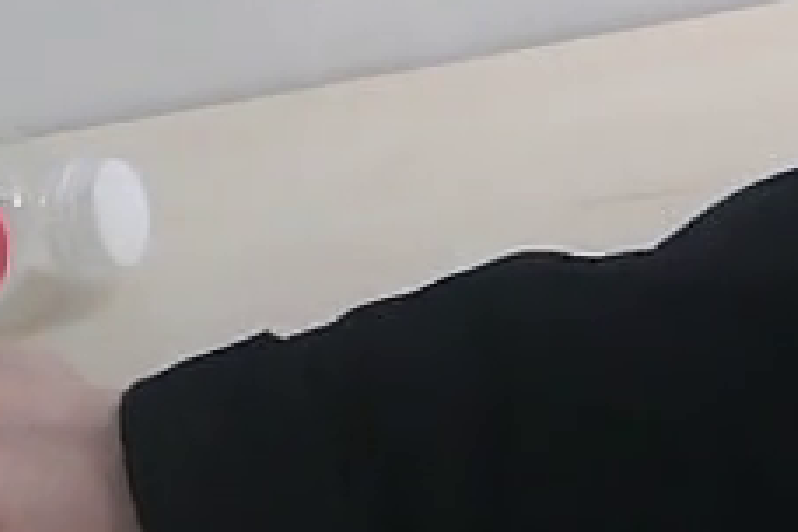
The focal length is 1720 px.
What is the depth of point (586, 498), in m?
0.302
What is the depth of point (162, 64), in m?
0.702
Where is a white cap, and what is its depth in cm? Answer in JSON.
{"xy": [103, 218], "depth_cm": 55.8}
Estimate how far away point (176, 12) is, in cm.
69.1
